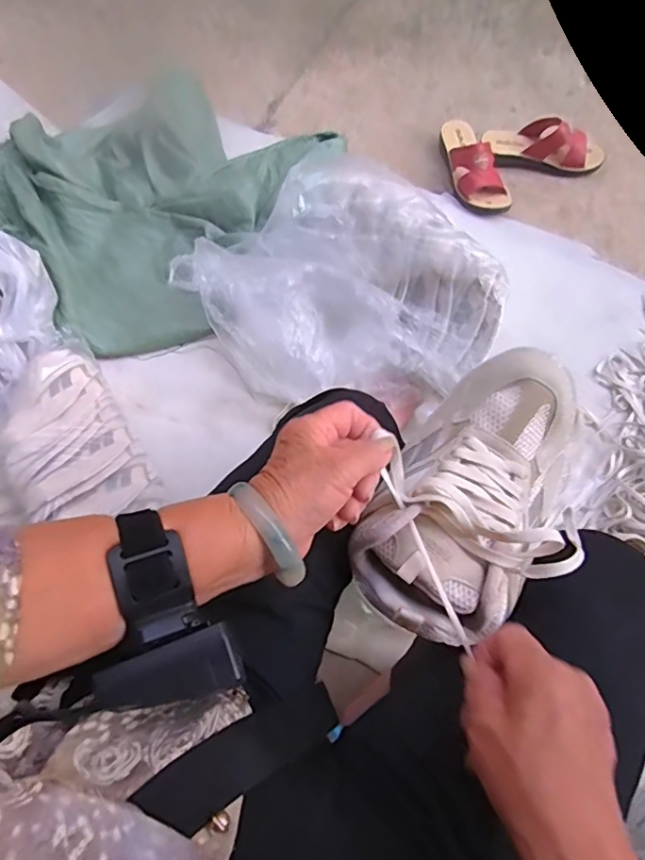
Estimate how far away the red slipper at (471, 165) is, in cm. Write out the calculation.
Edges: (452, 119), (490, 212)
Physical size across the view ≈ 19.1 cm
Apparent size = √((490 - 452)² + (212 - 119)²) = 100 px
Focal length ≈ 540 px
Depth = focal length · physical size / apparent size = 540 · 19.1 / 100 = 103.1 cm
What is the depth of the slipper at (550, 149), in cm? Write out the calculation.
Edges: (482, 135), (604, 154)
Physical size across the view ≈ 23.9 cm
Apparent size = √((604 - 482)² + (154 - 135)²) = 123 px
Depth = focal length · physical size / apparent size = 540 · 23.9 / 123 = 104.9 cm
